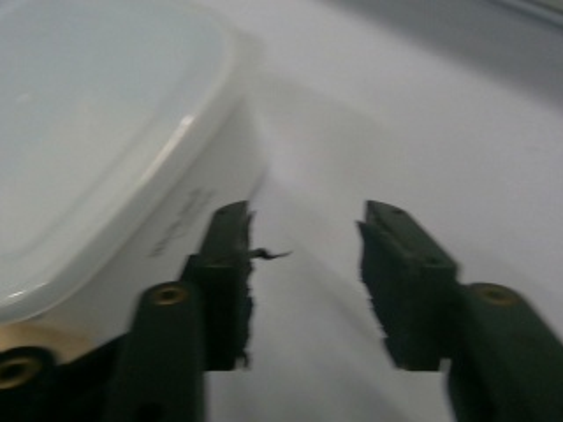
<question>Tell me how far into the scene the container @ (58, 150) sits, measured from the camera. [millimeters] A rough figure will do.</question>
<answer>117 mm</answer>
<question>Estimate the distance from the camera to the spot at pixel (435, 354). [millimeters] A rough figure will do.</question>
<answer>76 mm</answer>
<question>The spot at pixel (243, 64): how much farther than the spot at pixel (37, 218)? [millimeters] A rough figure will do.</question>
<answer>98 mm</answer>
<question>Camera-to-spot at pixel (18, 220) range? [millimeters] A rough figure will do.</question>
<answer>107 mm</answer>
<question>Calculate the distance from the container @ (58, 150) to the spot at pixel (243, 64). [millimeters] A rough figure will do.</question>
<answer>116 mm</answer>
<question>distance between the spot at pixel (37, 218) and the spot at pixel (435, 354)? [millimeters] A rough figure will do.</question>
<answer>108 mm</answer>
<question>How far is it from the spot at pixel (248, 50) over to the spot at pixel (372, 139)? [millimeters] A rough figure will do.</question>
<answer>90 mm</answer>
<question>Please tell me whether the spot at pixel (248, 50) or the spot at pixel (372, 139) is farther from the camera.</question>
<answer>The spot at pixel (248, 50)</answer>
